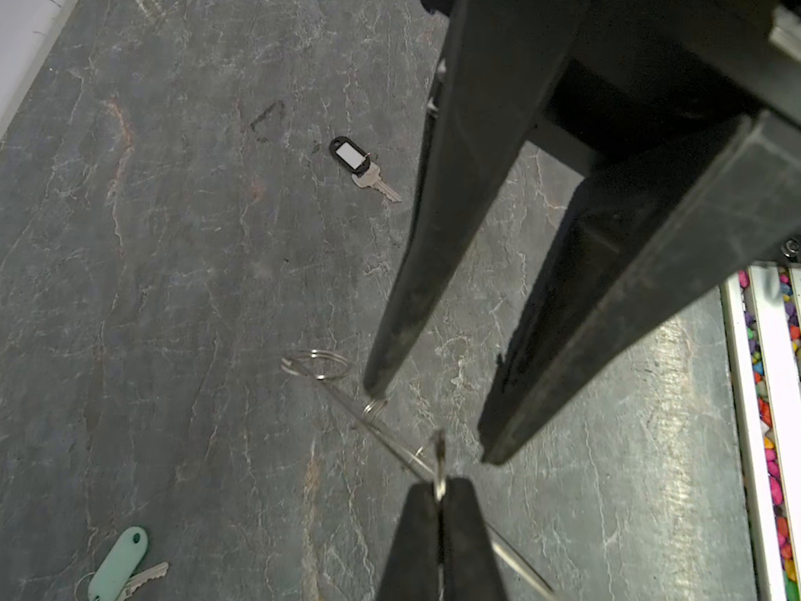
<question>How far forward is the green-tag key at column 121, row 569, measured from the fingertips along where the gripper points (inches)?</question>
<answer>about 5.3in</answer>
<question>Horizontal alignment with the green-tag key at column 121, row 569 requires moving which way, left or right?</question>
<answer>left</answer>
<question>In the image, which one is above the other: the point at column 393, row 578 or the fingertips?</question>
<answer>the fingertips</answer>
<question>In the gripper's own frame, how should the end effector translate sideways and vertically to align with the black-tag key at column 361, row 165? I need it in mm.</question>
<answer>left: 64mm; down: 51mm</answer>
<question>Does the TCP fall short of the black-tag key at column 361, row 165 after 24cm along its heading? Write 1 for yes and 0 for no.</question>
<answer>1</answer>
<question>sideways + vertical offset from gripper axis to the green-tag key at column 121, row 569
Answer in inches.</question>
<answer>left: 8.6in; down: 10.0in</answer>
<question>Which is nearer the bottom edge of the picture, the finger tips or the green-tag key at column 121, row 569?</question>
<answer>the green-tag key at column 121, row 569</answer>
